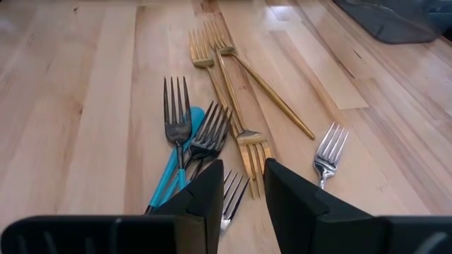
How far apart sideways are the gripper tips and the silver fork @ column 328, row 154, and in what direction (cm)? 9.0 cm right
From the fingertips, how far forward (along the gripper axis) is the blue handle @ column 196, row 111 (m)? About 0.131 m
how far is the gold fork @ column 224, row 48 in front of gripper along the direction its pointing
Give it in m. About 0.235 m
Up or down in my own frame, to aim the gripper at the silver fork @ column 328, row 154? Down
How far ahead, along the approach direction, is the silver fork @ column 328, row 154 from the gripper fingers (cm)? About 10.3 cm
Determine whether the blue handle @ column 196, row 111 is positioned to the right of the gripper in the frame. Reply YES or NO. NO
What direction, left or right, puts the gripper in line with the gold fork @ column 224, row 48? Left
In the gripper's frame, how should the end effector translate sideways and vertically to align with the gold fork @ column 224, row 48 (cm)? 1.1 cm left; 4.8 cm up
